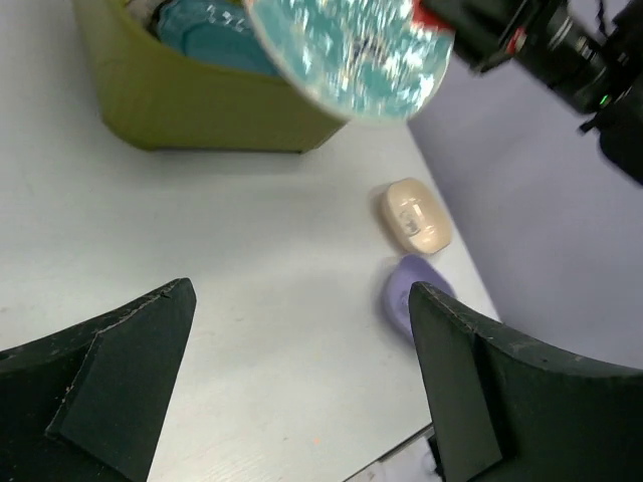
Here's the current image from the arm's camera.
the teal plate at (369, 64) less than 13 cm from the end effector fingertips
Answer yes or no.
no
